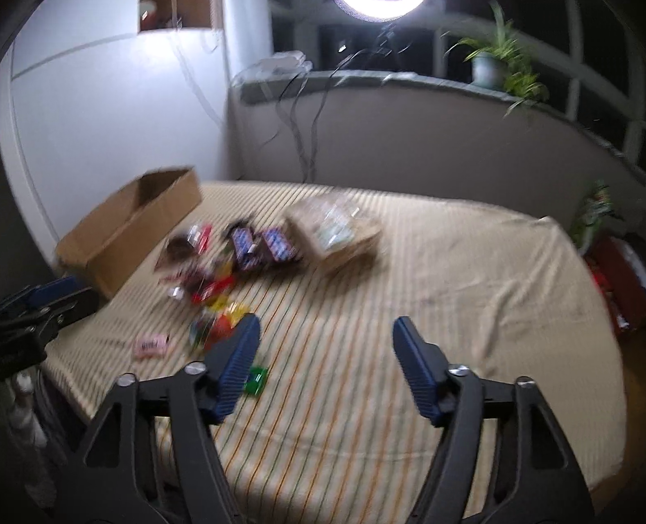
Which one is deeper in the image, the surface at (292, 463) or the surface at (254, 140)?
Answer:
The surface at (254, 140).
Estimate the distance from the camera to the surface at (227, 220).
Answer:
Around 13.7 inches.
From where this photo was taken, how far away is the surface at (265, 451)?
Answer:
Around 5.3 inches.
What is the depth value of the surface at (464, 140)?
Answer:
Around 20.3 inches.
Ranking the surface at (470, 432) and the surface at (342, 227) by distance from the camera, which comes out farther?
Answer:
The surface at (342, 227).
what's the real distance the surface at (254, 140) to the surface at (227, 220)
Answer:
Around 18.6 inches.
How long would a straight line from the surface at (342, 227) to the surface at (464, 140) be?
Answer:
Around 19.9 inches.
